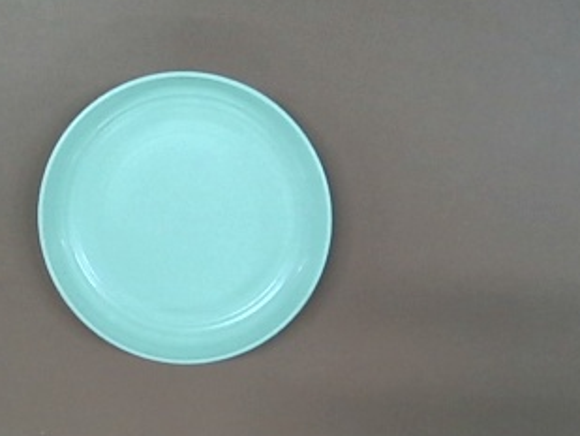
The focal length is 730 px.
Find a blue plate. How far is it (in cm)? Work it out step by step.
Pixel: (186, 196)
Opposite edges: (38, 217), (331, 217)
Size in the image = 331 - 38 = 293 px
Physical size ≈ 19.8 cm
Depth = focal length * physical size / size in the image = 730 * 19.8 / 293 = 49.3 cm
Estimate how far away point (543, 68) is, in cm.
48.9
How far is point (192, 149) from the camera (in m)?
0.499
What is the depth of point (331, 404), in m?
0.550
